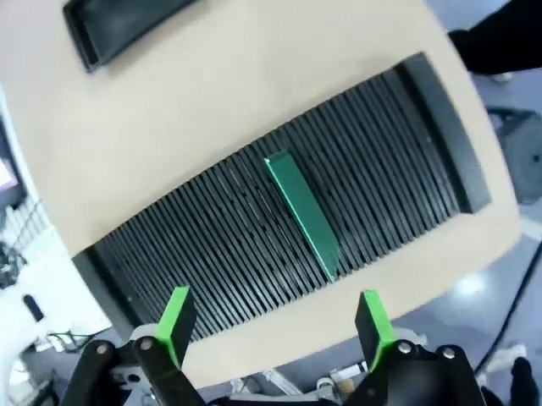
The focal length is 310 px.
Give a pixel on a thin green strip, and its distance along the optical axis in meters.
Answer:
[302, 214], 0.263 meters

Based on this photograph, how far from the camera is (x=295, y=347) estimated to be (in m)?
0.38

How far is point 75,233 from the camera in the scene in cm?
37.3

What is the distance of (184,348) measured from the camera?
0.11 m

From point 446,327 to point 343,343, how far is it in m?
0.56

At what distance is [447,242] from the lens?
1.090ft

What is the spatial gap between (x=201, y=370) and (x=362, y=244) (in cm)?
29.2

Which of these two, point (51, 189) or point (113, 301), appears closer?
point (113, 301)

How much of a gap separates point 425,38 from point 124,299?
497 mm

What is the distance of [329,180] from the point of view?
312 mm

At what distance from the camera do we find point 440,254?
33.6cm

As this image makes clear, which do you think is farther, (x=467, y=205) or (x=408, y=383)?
(x=467, y=205)

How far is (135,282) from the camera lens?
1.166 feet

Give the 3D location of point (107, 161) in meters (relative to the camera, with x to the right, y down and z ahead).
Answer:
(-0.209, -0.064, 0.349)

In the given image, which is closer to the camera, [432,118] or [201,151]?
[432,118]

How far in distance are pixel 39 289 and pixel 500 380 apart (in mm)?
2448

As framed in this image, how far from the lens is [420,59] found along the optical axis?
10.10 inches

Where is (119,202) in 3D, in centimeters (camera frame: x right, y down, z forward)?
(-19.4, -1.1, 35.9)
